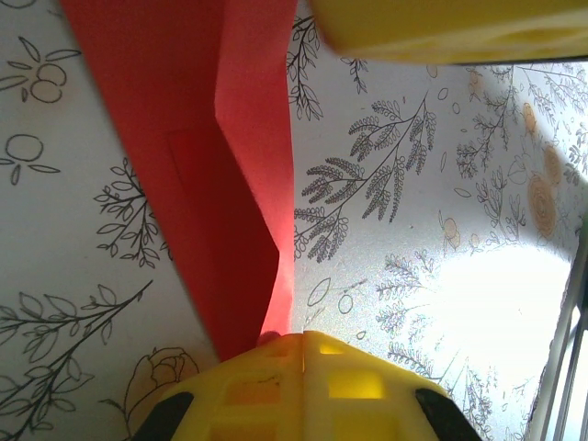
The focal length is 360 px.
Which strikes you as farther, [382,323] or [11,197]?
[382,323]

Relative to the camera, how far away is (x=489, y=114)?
0.19 meters

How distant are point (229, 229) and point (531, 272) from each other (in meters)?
0.18

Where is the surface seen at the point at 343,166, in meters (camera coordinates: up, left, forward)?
(0.018, -0.015, 0.120)

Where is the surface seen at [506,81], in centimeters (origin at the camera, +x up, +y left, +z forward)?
(8.4, -12.6, 21.3)

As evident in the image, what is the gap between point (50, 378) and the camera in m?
0.07

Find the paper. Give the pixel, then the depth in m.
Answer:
(202, 138), 0.086 m

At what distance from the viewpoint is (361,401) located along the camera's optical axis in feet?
0.20

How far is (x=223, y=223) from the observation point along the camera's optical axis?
0.09 meters

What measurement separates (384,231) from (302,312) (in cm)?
4.5

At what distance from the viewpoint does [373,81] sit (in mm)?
137

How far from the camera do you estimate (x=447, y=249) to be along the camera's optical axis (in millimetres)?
151

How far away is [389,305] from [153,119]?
0.09 meters

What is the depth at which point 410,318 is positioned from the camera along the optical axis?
13.0cm

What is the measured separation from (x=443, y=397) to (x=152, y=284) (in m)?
0.06

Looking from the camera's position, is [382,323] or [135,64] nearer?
[135,64]

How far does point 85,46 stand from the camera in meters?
0.08

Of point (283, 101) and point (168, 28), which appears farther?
point (283, 101)
